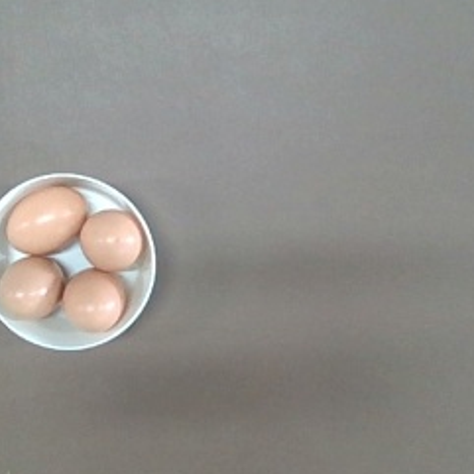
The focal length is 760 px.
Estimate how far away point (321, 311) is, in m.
0.555
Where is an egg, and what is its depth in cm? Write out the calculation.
Location: (48, 217)
Opposite edges: (8, 240), (86, 201)
Span in pixels = √((86 - 8)² + (240 - 201)²) = 87 px
Physical span ≈ 5.8 cm
Distance from the camera = focal length · physical span / span in pixels = 760 · 5.8 / 87 = 50.7 cm
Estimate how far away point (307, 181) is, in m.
0.540
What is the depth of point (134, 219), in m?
0.503
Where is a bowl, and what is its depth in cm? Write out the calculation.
Location: (52, 333)
Opposite edges: (65, 174), (65, 349)
Span in pixels = 349 - 174 = 175 px
Physical span ≈ 11.9 cm
Distance from the camera = focal length · physical span / span in pixels = 760 · 11.9 / 175 = 51.7 cm
